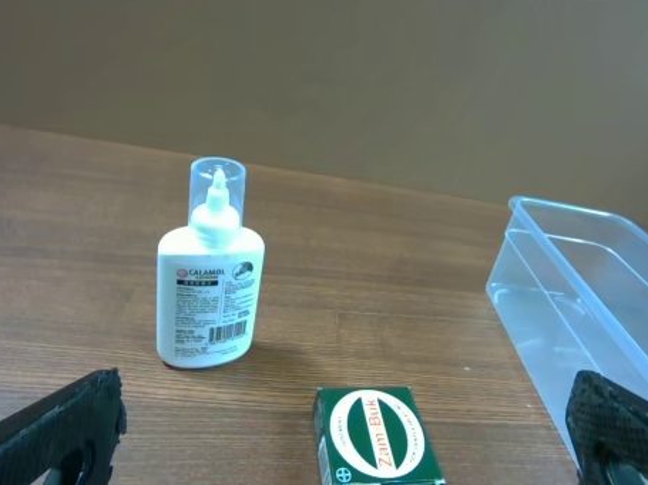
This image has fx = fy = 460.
From the jaws, how far left or right is the container at column 570, row 302, in millimeters?

Right by 162 mm

alignment move for the green Zam-Buk box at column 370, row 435, in millimeters?

Right by 14 mm, down by 148 mm

Compute the lateral displacement of the bottle from the center of the fingertips. (in millimeters)

Left by 78 mm

Along the gripper's forward direction, how far do the fingertips have left to the container at column 570, row 302, in millimeters?

Approx. 208 mm

